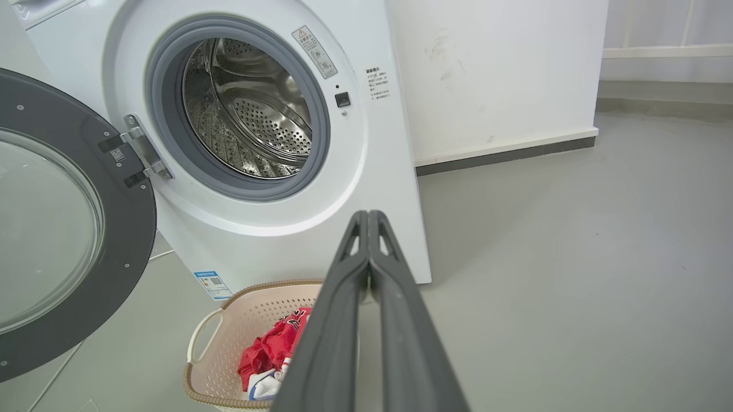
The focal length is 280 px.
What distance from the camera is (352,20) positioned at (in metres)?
0.395

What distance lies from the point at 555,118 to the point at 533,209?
0.400 metres

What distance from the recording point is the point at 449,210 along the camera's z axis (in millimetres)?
948

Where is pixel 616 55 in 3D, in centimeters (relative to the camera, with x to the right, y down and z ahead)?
(117.2, -68.6, 125.9)

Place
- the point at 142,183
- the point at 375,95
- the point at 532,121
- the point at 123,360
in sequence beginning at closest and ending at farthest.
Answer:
the point at 375,95
the point at 142,183
the point at 123,360
the point at 532,121

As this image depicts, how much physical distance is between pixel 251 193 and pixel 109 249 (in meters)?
0.265

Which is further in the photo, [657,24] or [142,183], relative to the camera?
[657,24]

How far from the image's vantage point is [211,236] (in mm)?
657

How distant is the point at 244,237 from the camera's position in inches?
25.49

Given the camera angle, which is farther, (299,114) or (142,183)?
(299,114)

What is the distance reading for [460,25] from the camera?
2.903 ft

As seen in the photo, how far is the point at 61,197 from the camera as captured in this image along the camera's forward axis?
435 millimetres

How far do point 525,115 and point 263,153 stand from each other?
934 millimetres

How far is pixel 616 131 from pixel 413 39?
906 millimetres

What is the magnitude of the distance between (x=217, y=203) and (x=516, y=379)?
68.9cm

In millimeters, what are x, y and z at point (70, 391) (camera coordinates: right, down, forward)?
(-775, 498, 694)

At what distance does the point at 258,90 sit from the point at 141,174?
1.450 feet

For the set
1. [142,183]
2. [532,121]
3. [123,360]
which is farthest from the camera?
[532,121]

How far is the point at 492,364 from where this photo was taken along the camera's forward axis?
527mm

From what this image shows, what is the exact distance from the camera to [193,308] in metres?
0.852

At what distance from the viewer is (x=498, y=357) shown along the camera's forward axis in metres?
0.535

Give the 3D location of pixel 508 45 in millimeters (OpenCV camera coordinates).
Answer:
(466, -510, 899)

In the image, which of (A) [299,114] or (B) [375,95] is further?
(A) [299,114]
